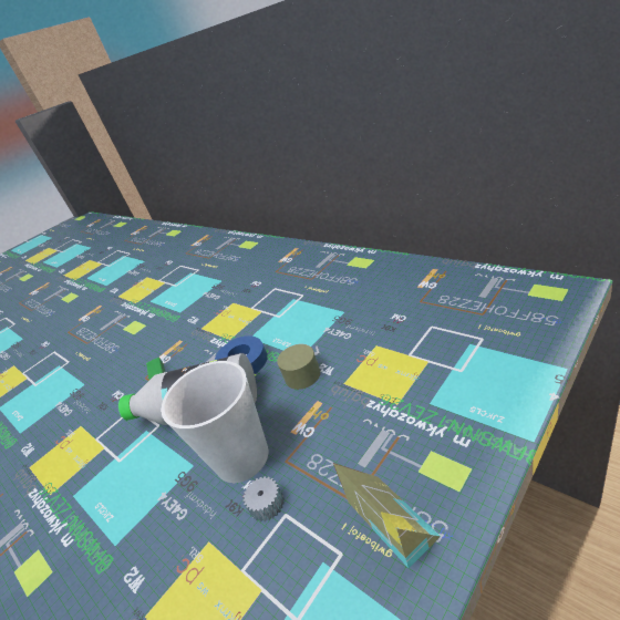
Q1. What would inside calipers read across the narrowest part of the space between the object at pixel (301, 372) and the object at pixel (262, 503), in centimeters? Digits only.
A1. 12.7

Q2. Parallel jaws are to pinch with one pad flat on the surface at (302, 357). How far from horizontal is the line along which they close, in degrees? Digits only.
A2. 90

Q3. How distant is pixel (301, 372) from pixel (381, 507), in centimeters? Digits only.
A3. 20.7

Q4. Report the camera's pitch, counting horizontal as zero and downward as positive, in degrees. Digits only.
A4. 34

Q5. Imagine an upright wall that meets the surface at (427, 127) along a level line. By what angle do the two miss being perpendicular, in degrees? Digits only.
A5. 90

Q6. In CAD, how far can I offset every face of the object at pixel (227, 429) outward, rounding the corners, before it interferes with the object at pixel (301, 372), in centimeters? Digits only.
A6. 6.8

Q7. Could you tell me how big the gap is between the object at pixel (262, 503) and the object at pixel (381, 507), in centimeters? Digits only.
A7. 6.1

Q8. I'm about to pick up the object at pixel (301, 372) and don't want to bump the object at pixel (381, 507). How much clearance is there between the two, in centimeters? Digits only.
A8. 14.8

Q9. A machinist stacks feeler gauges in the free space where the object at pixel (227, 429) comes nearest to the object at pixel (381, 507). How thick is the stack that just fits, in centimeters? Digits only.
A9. 9.2

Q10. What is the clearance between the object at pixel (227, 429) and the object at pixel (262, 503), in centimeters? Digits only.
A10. 1.7

